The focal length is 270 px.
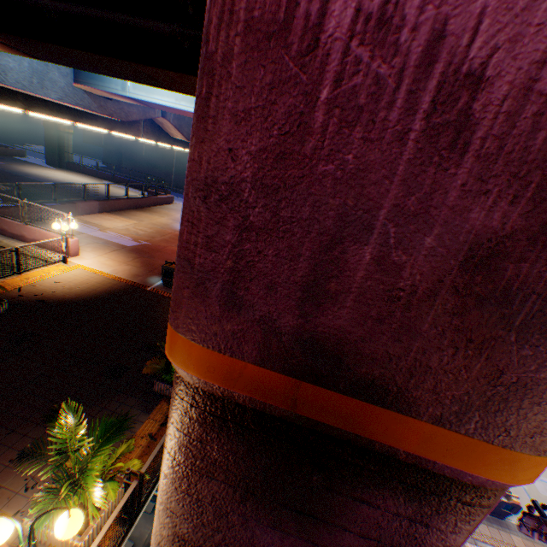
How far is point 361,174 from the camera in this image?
1.60m

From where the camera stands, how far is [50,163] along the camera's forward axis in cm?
3591

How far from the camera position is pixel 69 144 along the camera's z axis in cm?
3581

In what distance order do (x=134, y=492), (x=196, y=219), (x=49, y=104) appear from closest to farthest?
(x=196, y=219) < (x=134, y=492) < (x=49, y=104)

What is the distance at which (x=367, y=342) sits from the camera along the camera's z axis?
6.27 feet

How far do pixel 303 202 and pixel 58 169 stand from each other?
148 feet

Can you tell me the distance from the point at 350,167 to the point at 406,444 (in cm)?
209

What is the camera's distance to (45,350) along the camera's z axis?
798 cm

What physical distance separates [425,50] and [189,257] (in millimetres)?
1841

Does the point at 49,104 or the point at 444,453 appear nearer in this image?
the point at 444,453

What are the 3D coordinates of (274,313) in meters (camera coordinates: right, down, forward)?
(0.01, 0.29, 1.98)

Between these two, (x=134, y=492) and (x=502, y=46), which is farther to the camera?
(x=134, y=492)

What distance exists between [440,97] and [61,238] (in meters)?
15.7

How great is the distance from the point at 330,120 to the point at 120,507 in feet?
18.6

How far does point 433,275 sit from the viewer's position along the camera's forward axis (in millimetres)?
1691

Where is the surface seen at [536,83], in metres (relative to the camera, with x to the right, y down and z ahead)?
(1.28, -0.92, 1.33)

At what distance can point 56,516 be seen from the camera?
12.5 feet

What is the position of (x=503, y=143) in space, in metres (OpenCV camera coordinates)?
(1.20, -0.68, 1.42)

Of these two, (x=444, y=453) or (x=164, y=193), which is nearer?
(x=444, y=453)

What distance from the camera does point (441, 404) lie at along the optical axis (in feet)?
6.40

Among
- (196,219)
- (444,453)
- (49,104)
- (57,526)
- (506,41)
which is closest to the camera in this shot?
(506,41)

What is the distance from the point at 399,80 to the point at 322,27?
1.59 feet

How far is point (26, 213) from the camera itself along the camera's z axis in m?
13.4
